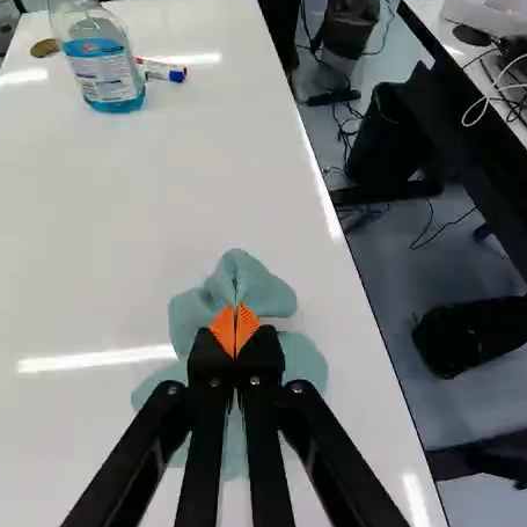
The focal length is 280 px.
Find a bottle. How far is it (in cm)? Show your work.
Location: (89, 34)
Edge pixels: (67, 58), (124, 31)
Size in pixels = √((124 − 67)² + (58 − 31)²) = 63 px
True size ≈ 9.7 cm
Distance from the camera = focal length × true size / size in pixels = 280 × 9.7 / 63 = 43.1 cm
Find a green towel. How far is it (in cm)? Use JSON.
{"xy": [306, 363], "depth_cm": 26.9}
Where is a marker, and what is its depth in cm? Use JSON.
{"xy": [165, 71], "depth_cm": 55.0}
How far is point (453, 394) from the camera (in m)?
1.01
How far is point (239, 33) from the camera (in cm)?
63.1
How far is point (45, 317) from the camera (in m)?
0.35
